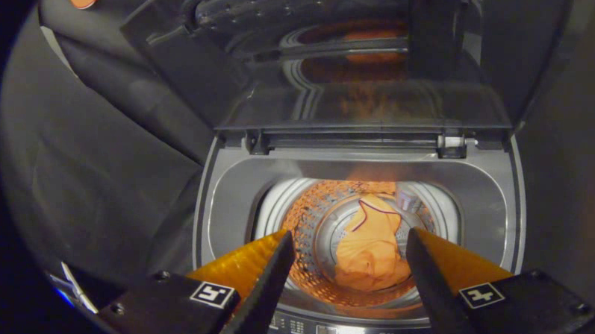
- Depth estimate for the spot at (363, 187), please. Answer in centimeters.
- 28.0 cm
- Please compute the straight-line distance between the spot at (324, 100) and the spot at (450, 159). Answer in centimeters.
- 13.3 cm
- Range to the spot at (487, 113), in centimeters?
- 15.5 cm
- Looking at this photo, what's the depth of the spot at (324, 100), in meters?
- 0.212 m
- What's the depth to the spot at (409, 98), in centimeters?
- 17.6 cm
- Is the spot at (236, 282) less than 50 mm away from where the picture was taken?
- no
